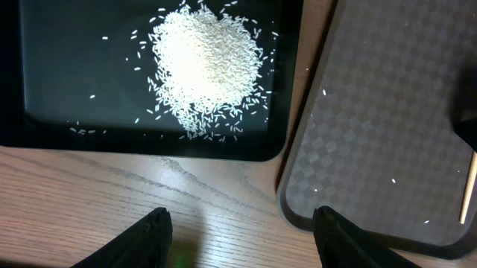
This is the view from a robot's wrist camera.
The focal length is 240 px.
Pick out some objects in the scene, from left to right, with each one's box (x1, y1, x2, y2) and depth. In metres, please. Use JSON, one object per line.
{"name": "black tray", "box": [0, 0, 303, 161], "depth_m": 0.240}
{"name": "white rice pile", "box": [150, 4, 263, 138], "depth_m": 0.252}
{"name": "gray baking tray", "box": [277, 0, 477, 259], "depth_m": 0.292}

